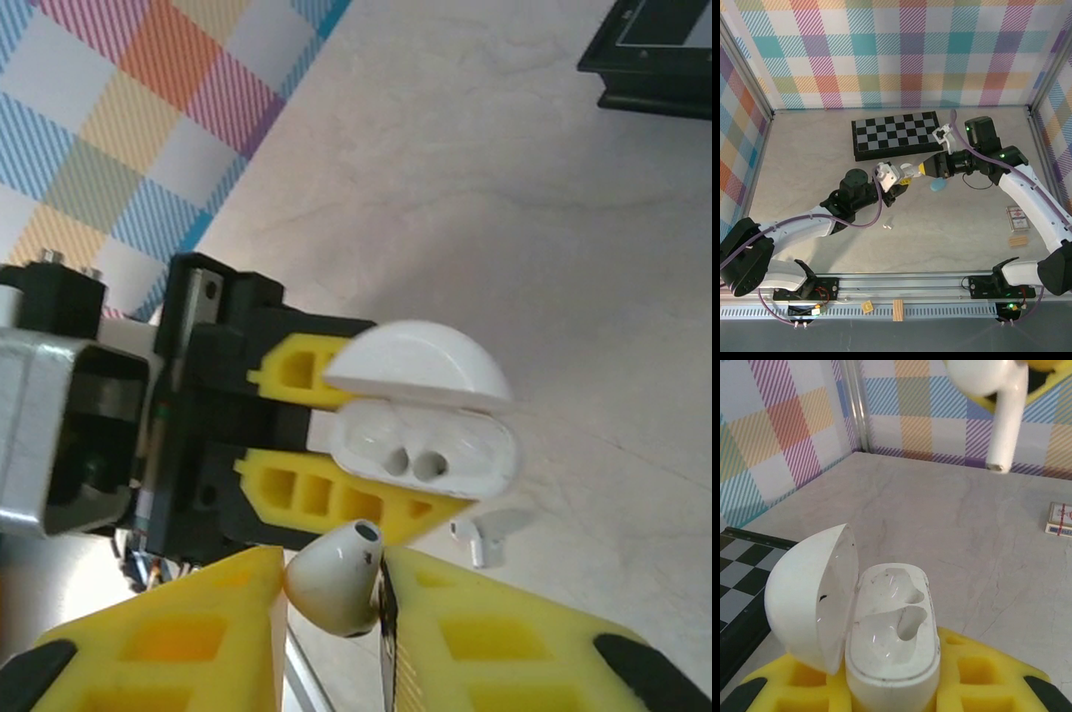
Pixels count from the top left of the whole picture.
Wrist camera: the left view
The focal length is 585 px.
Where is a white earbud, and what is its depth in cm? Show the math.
Position in the image: (341, 576)
Opposite edges: (326, 632), (338, 529)
Apparent span = sqrt((338 - 326)^2 + (632 - 529)^2) = 104 px
Actual span: about 1.5 cm
Depth = focal length * actual span / apparent span = 585 * 1.5 / 104 = 8.4 cm
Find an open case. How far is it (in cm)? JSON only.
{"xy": [427, 450], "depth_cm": 14.2}
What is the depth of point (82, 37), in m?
0.600
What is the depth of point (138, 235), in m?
0.742
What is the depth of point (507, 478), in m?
0.134
